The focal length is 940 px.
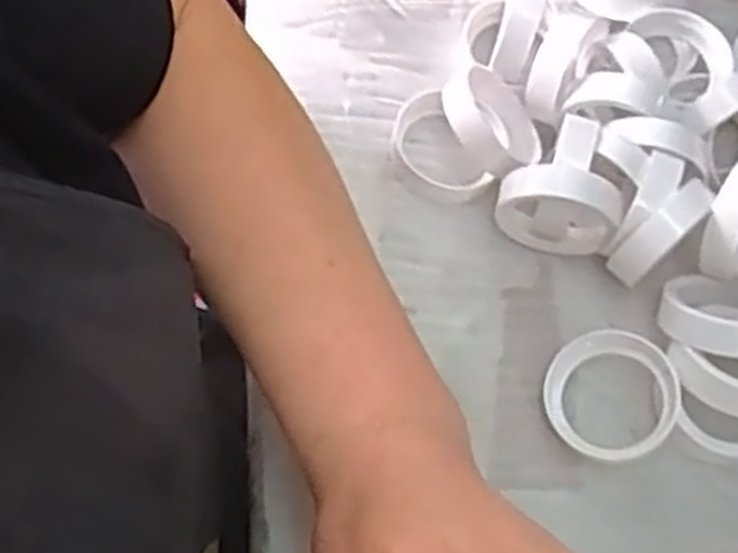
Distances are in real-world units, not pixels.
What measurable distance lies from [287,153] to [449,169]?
11.6cm

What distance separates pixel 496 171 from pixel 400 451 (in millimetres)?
174

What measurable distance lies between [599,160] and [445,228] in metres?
0.07

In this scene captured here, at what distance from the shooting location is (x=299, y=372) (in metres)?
0.30

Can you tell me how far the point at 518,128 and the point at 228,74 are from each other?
0.15m

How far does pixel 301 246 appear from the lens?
323 mm

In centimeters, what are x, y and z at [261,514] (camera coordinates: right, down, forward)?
(-4.3, 9.7, 37.9)

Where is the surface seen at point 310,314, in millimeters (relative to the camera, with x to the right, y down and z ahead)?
(-19, 13, 310)

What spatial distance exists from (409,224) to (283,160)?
0.10 meters

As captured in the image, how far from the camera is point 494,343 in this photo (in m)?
0.41

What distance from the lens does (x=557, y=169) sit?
0.39m

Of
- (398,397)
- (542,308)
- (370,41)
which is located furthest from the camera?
(370,41)

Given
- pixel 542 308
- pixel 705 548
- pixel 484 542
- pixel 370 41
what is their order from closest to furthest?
pixel 484 542 → pixel 705 548 → pixel 542 308 → pixel 370 41

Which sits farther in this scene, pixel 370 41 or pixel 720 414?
pixel 370 41

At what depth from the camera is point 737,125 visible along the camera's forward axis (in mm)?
450

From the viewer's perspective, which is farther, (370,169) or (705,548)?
(370,169)

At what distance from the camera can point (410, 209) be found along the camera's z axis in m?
0.43

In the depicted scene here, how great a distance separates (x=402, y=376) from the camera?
30.5 centimetres

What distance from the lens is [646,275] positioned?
41.1cm

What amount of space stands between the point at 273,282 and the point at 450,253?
4.96 inches

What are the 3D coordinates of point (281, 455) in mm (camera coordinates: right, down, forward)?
(-36, 73, 383)

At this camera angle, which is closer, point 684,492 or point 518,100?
point 684,492

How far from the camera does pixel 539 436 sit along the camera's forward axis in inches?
15.62
